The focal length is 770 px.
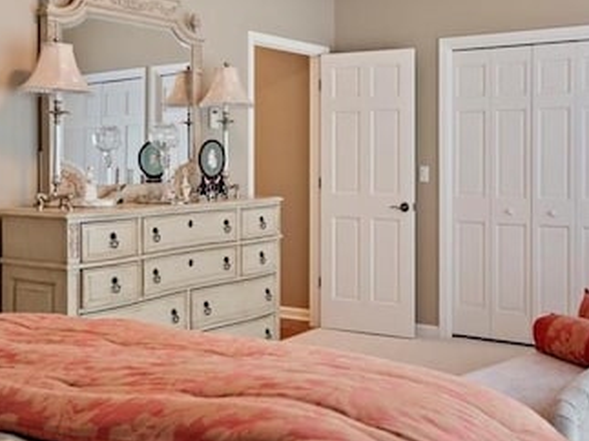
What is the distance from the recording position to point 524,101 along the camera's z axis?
489 centimetres

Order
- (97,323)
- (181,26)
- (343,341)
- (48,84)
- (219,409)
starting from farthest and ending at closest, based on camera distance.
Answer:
1. (343,341)
2. (181,26)
3. (48,84)
4. (97,323)
5. (219,409)

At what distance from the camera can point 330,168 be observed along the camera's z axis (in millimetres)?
5716

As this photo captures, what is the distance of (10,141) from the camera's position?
3.79 m

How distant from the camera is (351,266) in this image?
5684 millimetres

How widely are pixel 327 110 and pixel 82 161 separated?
2.16 meters

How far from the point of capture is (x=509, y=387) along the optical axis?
269 cm

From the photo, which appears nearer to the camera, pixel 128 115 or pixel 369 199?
pixel 128 115

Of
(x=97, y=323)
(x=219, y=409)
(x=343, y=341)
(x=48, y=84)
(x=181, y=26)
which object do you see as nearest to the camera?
(x=219, y=409)

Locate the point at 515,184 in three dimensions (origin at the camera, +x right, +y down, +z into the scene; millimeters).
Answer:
(1461, -231, 4972)

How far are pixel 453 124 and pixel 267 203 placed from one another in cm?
153

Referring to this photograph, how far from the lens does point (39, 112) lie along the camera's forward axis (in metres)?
3.90

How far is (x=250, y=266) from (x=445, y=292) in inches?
62.8

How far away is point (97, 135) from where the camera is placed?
4083mm

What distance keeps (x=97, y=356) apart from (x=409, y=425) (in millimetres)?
811

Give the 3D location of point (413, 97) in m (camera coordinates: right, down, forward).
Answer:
(0.82, -0.86, 5.27)

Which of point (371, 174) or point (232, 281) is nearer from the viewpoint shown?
point (232, 281)

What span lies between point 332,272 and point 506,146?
1618 millimetres

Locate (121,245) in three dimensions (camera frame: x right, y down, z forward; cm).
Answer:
(-78, 11, 371)

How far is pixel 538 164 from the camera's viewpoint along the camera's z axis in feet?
15.9

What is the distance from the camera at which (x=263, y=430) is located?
44.7 inches

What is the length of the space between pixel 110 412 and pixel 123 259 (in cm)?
247
